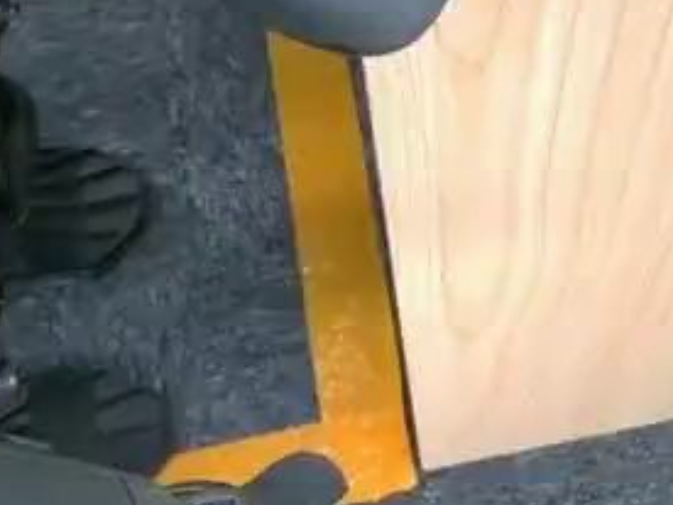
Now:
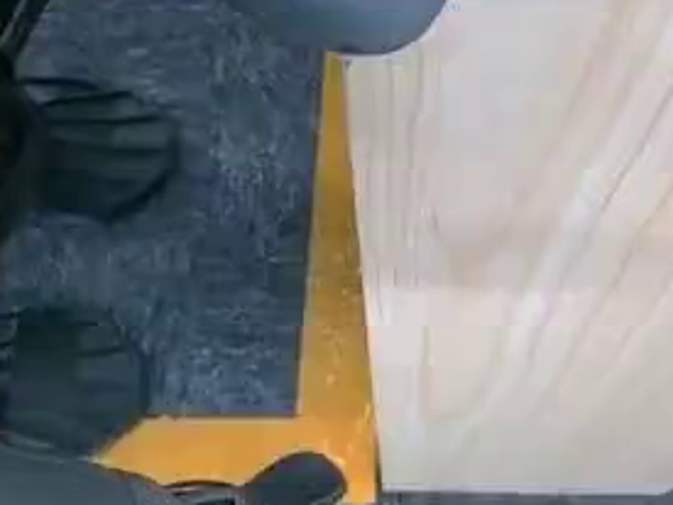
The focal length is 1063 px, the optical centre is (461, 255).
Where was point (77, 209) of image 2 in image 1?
[63, 268]
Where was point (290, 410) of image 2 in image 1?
[313, 416]
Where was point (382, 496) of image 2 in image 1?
[424, 477]
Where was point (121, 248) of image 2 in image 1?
[114, 299]
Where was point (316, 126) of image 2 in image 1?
[279, 144]
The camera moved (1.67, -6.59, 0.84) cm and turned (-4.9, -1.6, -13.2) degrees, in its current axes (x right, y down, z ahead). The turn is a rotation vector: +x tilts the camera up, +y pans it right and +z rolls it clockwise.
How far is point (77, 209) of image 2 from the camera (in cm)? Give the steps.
Same point in image 1: (63, 268)
Lens distortion: small
Without the rotation = (63, 268) rotated by (4.9, 1.6, 13.2) degrees = (112, 90)
Parallax in y = 90 - 209 = -119 px
Pixels from centre = 90 - 255 = -165 px
Depth = (focal length * move down - pixels from centre * move ahead) / parallax = (1063 * (-6.59) - (-165) * 0.84) / (-119) = (-7005.17 - (-138.6)) / (-119) = -6866.57 / (-119) = 57.7 cm
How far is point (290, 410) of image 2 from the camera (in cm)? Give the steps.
Same point in image 1: (313, 416)
Lens distortion: small
Without the rotation = (313, 416) rotated by (4.9, 1.6, 13.2) degrees = (322, 290)
Parallax in y = 290 - 410 = -120 px
Pixels from centre = 290 - 255 = 35 px
Depth = (focal length * move down - pixels from centre * move ahead) / parallax = (1063 * (-6.59) - 35 * 0.84) / (-120) = (-7005.17 - 29.4) / (-120) = -7034.57 / (-120) = 58.6 cm
